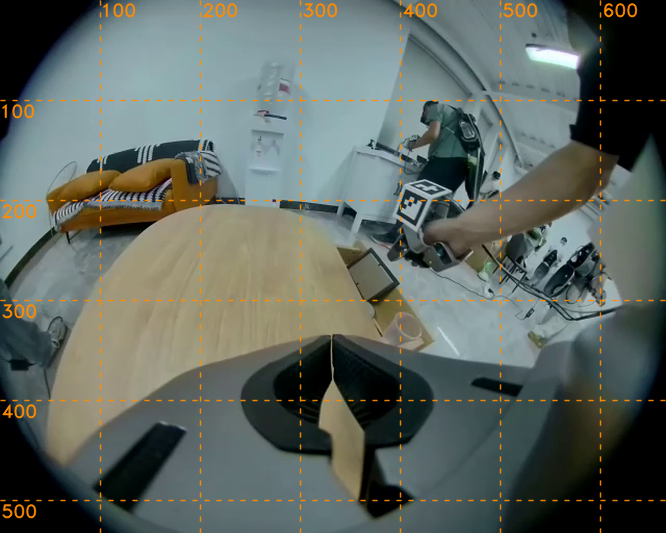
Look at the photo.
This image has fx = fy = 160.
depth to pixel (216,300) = 19.6 centimeters
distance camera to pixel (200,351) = 13.8 centimeters
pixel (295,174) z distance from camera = 145.4 centimeters
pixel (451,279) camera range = 135.7 centimeters
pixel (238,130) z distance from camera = 101.8 centimeters
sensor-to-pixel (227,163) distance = 116.3 centimeters
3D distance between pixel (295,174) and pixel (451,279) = 190.5 centimeters
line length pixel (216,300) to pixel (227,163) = 157.2 centimeters
